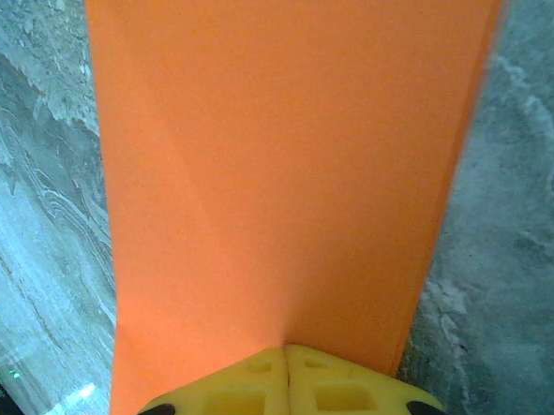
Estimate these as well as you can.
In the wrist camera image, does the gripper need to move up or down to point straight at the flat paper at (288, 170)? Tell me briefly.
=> Up, toward the flat paper at (288, 170).
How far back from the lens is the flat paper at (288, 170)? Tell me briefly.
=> Roughly 0.074 m from the viewpoint.
